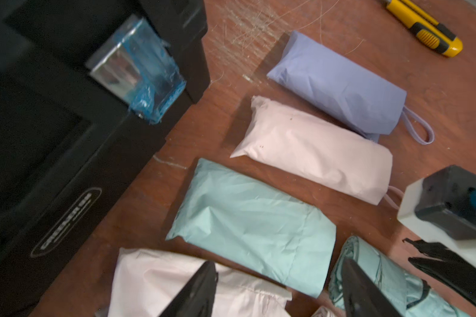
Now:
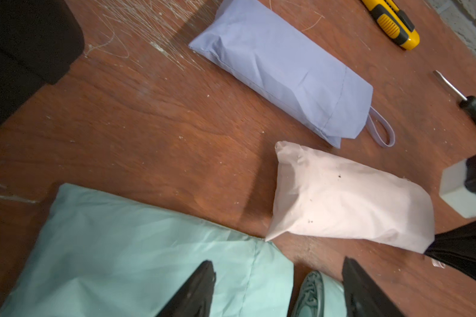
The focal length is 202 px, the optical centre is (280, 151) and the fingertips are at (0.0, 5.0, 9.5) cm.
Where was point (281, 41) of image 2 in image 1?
[327, 65]
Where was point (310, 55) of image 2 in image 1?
[349, 73]
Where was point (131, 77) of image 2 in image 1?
[232, 97]
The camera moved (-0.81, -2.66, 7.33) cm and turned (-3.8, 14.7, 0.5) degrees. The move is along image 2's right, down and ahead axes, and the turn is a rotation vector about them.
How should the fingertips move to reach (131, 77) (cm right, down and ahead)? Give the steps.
Match in image 1: (232, 97)
Lens distortion: small
Corrected for the turn = (232, 97) rotated by (3.8, -14.7, -0.5) degrees = (170, 77)
Shift in x = 170 − 131 = 39 px
Pixels from centre = 170 − 280 = -110 px
Depth = (focal length × move right − pixels from centre × move ahead) / shift = (202 × (-0.81) − (-110) × 7.33) / 39 = (-163.62 − (-806.3)) / 39 = 642.68 / 39 = 16.5 cm
Right of the camera ≈ -12.2 cm
Down from the camera ≈ -5.7 cm
Offset = (right, down, depth) − fingertips = (-12.2, -5.7, 16.5) − (0.0, 5.0, 9.5) = (-12.2, -10.7, 7.0) cm
Between the fingers? no
